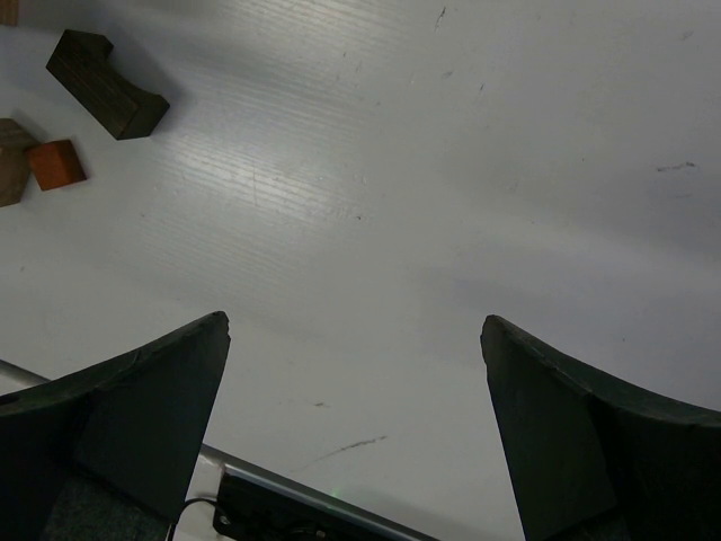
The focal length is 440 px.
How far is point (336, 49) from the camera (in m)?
0.253
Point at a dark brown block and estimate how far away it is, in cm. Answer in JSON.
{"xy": [128, 112], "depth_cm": 26.4}
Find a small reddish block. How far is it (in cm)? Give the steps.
Location: (53, 160)
Opposite edges: (33, 173), (77, 157)
Apparent size = √((77 - 33)² + (173 - 157)²) = 47 px
Actual size ≈ 3.2 cm
Depth = focal length × actual size / apparent size = 440 × 3.2 / 47 = 30.0 cm
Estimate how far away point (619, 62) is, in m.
0.226
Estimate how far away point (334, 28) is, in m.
0.250
